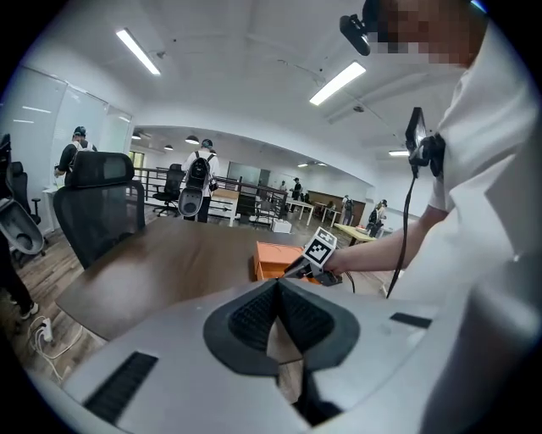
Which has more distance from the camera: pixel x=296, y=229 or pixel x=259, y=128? Pixel x=296, y=229.
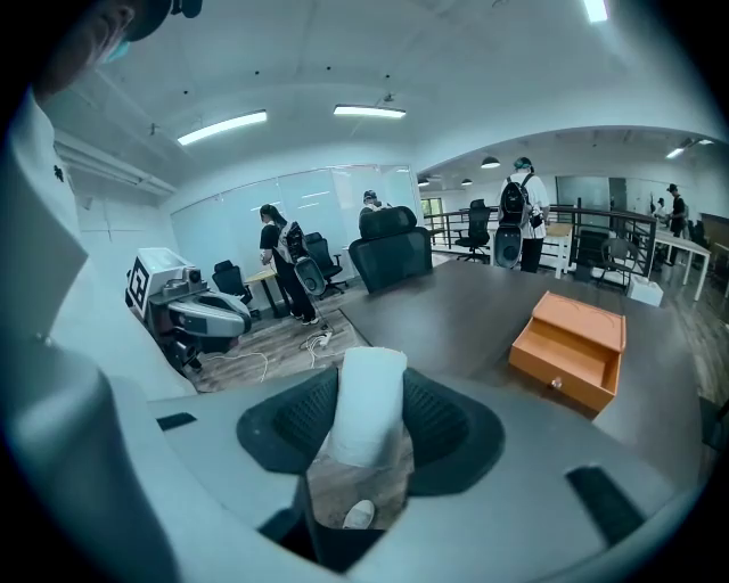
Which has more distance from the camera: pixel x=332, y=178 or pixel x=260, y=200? Pixel x=332, y=178.
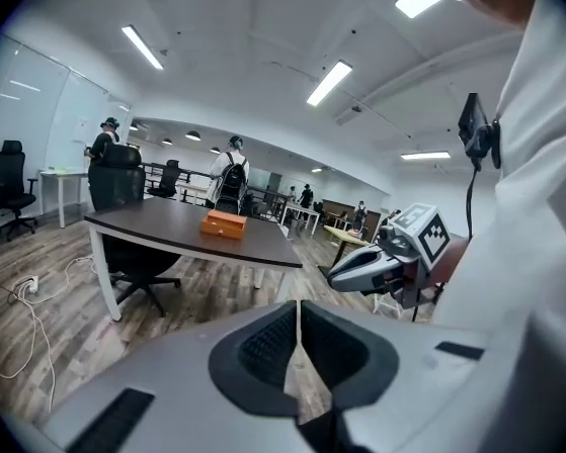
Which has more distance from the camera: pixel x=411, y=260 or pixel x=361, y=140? Pixel x=361, y=140.
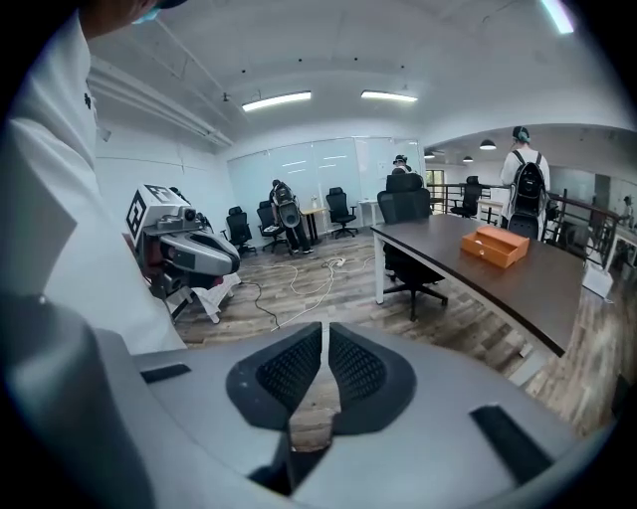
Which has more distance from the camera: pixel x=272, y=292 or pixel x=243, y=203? Pixel x=243, y=203.
